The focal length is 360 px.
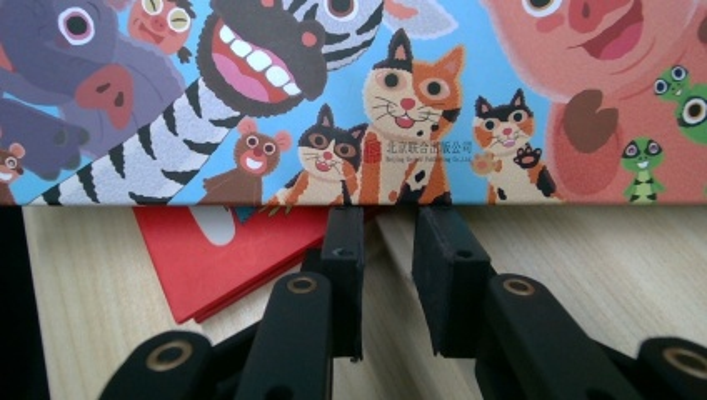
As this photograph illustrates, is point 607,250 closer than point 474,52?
No

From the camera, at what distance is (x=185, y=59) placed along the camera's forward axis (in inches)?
3.15

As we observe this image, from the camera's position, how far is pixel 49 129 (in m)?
0.083

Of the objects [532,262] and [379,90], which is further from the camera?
[532,262]

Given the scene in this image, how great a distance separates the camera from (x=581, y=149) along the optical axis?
0.085 metres

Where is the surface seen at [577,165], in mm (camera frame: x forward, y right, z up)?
(86, 53, 8)

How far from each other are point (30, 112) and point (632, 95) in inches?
5.42

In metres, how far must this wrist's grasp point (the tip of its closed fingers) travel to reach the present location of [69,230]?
0.103

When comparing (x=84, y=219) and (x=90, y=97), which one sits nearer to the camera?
(x=90, y=97)

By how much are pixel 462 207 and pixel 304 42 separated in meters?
0.062

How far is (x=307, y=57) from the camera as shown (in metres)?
0.080

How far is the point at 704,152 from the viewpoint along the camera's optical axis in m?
0.084

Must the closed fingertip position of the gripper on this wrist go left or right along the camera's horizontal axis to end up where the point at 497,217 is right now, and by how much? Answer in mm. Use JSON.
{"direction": "right", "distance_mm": 36}

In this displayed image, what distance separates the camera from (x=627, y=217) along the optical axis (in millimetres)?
111

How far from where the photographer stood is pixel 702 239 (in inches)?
4.23

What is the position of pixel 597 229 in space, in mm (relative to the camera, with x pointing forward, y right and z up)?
(110, 75, -9)

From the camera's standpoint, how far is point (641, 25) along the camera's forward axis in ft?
0.259

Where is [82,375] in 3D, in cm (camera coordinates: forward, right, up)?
(10.1, -7.6, -5.0)

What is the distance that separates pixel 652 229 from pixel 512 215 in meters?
0.042

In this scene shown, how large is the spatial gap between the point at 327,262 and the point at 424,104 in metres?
0.042

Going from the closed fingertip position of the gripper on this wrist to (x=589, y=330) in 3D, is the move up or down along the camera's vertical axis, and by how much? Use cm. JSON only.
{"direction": "down", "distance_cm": 3.0}

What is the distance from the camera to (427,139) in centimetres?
8.4

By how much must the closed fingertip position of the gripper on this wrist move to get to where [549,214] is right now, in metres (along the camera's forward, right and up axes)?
(0.000, 0.052, 0.002)

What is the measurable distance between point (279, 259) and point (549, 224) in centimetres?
8.2

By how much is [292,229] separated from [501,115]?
63mm
